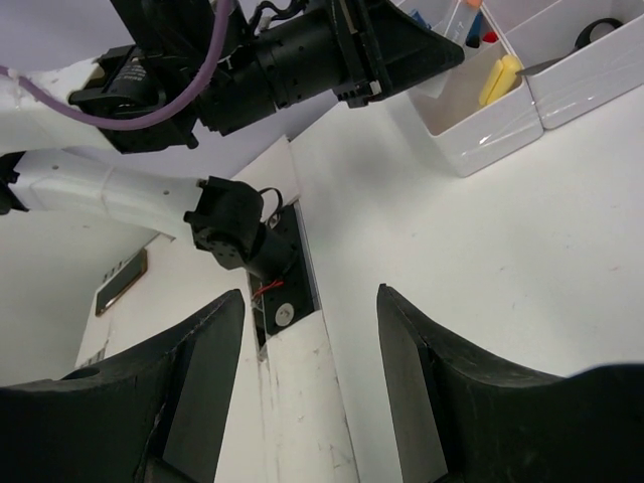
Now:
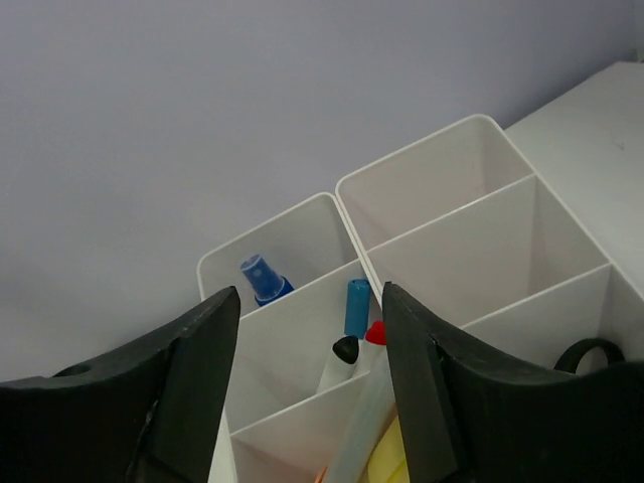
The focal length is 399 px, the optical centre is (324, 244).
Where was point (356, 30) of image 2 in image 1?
out of view
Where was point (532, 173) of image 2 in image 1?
out of view
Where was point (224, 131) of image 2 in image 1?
out of view
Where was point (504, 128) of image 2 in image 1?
out of view
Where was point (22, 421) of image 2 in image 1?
on the gripper
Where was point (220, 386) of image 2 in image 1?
on the gripper
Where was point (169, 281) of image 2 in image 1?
hidden
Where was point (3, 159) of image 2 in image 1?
out of view
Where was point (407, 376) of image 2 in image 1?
on the gripper
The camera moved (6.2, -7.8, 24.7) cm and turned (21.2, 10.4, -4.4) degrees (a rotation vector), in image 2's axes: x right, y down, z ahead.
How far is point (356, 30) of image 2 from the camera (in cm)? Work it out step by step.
Same point in image 1: out of view, so can't triangulate
Depth ≈ 38.9 cm
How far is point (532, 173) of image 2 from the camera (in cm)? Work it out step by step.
Same point in image 1: out of view, so can't triangulate
Depth ≈ 19.3 cm
